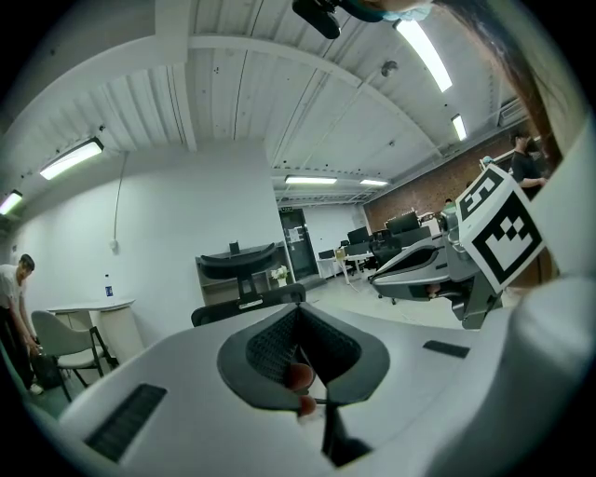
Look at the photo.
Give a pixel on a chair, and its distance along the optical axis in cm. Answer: column 245, row 279, 49 centimeters
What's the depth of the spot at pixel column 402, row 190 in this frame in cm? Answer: 433 centimeters
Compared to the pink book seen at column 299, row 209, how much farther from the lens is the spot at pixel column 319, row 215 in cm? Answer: The camera can't see the pink book from here.
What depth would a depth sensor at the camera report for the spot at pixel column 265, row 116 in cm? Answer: 148 centimeters
